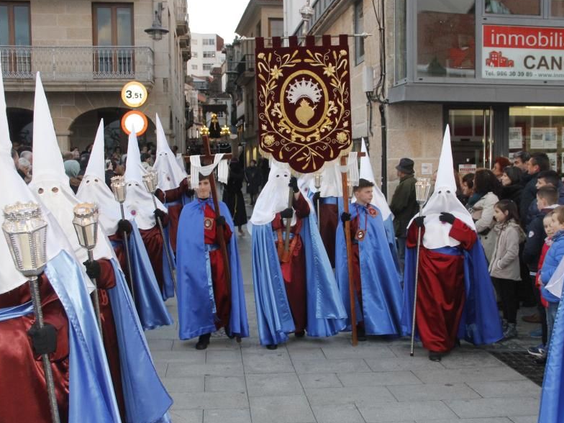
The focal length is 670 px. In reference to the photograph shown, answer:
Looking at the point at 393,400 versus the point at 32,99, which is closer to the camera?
the point at 393,400

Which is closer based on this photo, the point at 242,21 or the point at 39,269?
the point at 39,269

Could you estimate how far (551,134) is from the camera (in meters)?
12.9

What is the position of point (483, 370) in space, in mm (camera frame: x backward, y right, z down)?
(-6268, 1894, 1489)

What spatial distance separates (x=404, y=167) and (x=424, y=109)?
11.0ft

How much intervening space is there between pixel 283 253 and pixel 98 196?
203 cm

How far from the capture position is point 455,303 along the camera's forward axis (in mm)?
6587

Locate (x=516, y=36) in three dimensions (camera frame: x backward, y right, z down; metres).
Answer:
(-12.29, 4.34, -3.24)

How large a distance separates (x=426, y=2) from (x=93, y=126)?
570 inches

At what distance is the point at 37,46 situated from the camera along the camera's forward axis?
69.3ft

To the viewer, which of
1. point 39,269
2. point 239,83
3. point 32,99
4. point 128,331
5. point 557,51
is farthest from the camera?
point 239,83

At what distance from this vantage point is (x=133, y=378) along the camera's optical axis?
14.4 feet

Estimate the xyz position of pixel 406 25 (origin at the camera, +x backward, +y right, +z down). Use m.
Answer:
(-12.30, 2.28, -3.42)

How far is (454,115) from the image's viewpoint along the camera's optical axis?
501 inches

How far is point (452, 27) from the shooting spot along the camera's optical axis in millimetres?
12137

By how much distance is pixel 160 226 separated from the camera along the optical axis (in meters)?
9.03

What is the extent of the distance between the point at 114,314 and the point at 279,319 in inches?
113

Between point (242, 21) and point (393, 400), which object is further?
point (242, 21)

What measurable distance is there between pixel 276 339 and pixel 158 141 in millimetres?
5104

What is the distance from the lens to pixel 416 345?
716cm

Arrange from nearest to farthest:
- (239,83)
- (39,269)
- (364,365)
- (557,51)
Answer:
(39,269)
(364,365)
(557,51)
(239,83)

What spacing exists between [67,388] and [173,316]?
5.40 m

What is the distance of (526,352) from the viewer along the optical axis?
6.78 m
